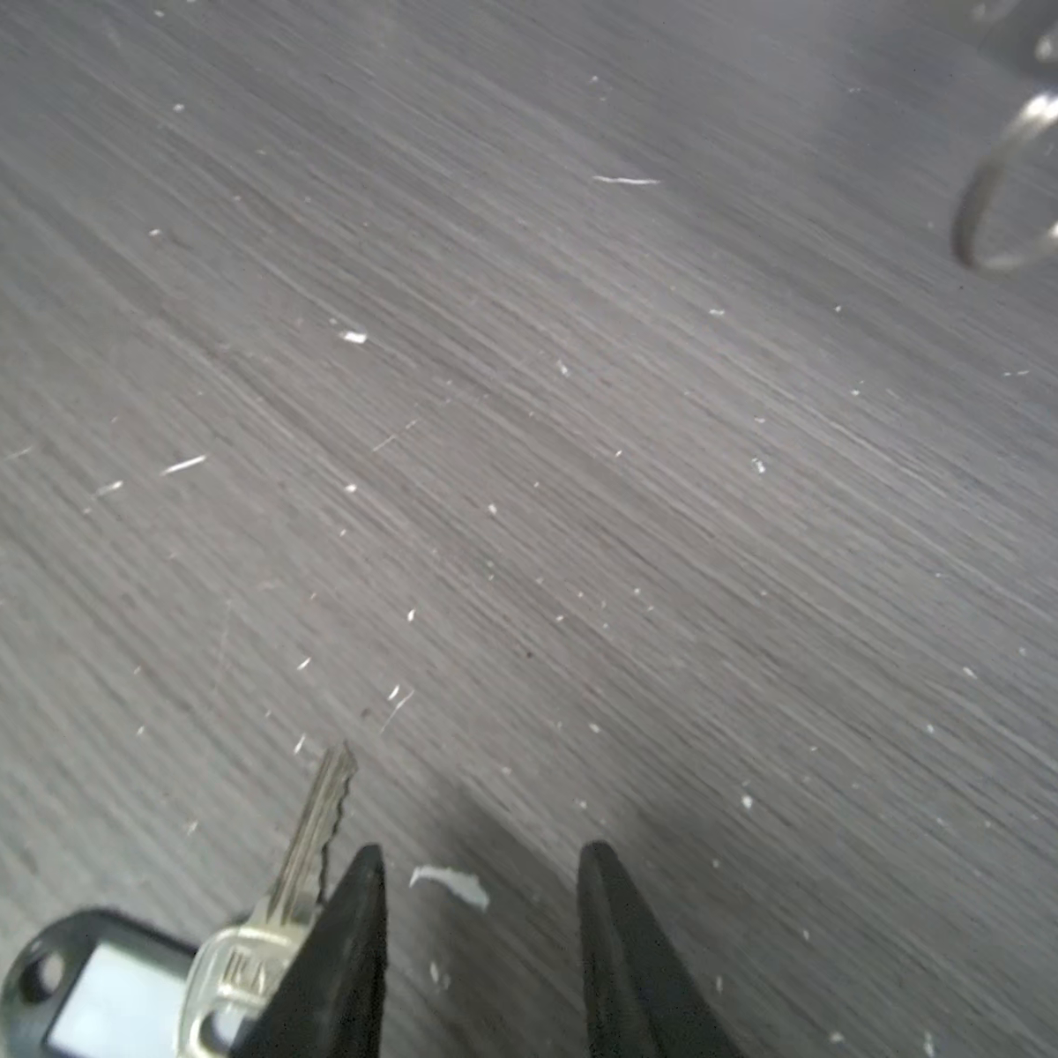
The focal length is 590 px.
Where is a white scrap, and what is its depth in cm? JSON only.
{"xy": [448, 883], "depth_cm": 11.7}
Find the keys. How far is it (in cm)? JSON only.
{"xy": [302, 853], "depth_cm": 11.7}
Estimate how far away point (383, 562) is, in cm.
14.3
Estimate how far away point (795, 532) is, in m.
0.156
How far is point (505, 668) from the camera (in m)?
0.135
